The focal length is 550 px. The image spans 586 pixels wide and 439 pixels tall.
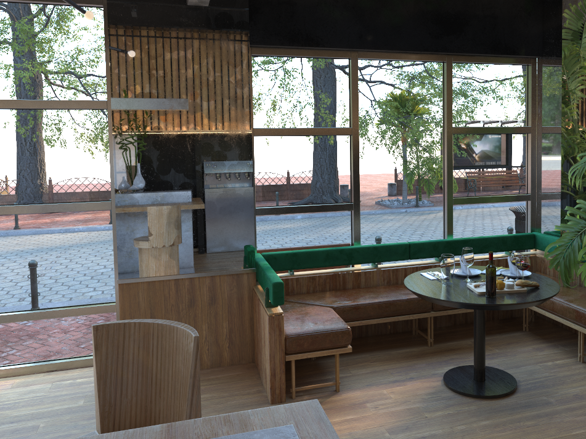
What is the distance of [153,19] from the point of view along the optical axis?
4.15 meters

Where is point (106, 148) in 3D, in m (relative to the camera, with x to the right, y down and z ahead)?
(-1.51, -0.59, 4.62)

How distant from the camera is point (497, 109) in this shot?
530 centimetres

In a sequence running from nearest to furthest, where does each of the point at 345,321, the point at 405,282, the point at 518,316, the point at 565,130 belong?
the point at 405,282
the point at 345,321
the point at 565,130
the point at 518,316

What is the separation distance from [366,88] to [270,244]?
5.53ft

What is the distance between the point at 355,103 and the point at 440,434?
2.87 metres

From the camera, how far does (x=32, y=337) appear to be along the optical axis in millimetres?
4700

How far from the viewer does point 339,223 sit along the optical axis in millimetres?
5106

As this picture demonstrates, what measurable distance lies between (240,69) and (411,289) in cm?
216

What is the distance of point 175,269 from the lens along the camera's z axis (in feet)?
14.5

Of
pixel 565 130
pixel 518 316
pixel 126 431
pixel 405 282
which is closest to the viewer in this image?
pixel 126 431

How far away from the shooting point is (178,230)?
4385 millimetres

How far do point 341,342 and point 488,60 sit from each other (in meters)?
3.15

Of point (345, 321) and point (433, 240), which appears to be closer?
point (345, 321)

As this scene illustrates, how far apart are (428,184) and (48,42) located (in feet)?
11.5

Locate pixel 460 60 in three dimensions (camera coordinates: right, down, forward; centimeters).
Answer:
(162, -154, 509)

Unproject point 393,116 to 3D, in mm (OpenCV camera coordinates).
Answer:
(949, -976, 5083)

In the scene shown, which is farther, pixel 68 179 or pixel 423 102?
pixel 423 102

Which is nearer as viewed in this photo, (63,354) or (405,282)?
(405,282)

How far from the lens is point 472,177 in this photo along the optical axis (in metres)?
5.33

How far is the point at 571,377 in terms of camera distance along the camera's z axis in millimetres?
3991

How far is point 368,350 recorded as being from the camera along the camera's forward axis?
15.6 feet

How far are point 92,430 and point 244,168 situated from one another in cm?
206
